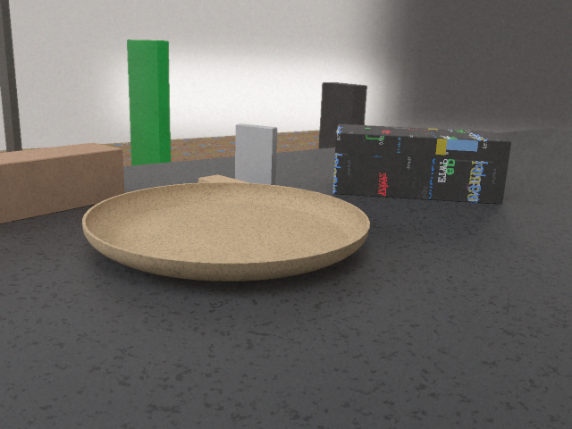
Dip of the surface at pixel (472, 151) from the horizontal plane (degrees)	90 deg
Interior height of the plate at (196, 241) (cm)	1.6 centimeters
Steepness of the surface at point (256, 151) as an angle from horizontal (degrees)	90 deg
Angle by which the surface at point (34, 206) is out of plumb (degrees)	0 deg
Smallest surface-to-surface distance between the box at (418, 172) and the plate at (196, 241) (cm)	7.8 centimeters
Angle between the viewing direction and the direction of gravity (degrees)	74 deg
